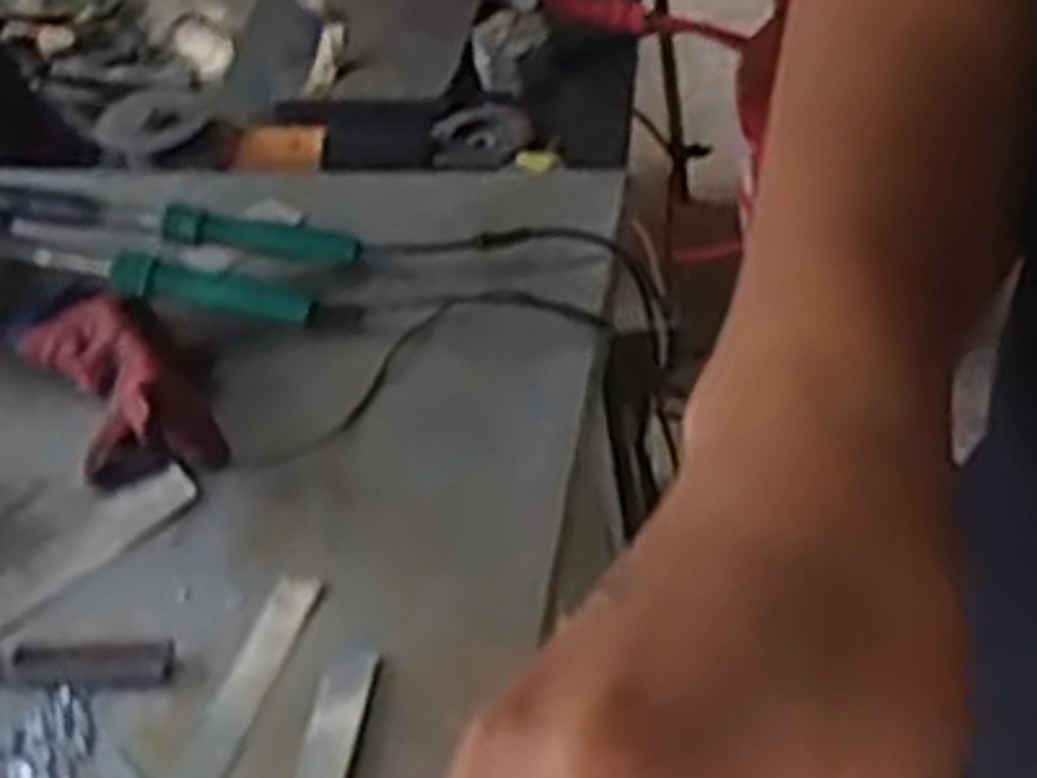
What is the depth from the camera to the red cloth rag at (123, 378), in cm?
90.4
